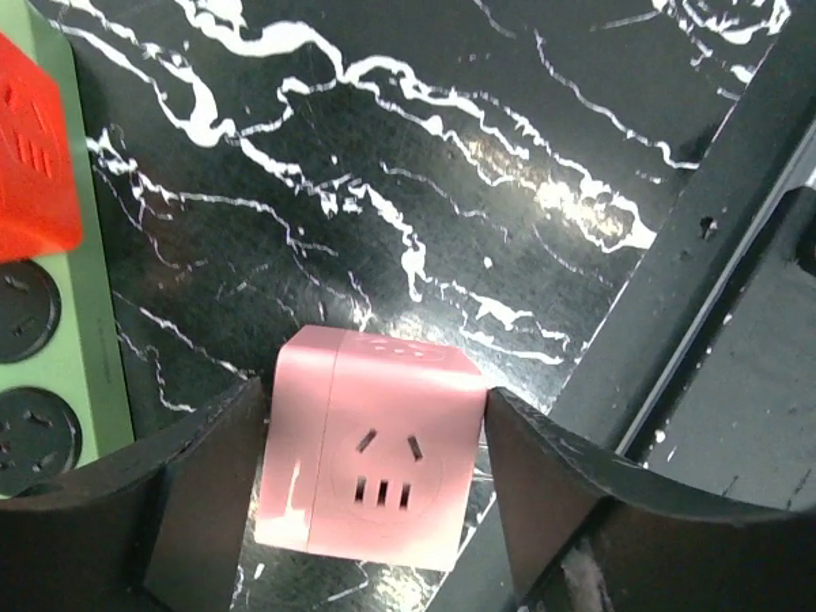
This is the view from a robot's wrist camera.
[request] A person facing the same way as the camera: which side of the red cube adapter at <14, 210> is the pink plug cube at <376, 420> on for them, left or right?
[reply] right
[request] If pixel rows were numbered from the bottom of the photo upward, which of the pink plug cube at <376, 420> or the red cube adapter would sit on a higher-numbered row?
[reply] the red cube adapter
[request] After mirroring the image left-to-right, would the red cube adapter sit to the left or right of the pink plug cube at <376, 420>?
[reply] right
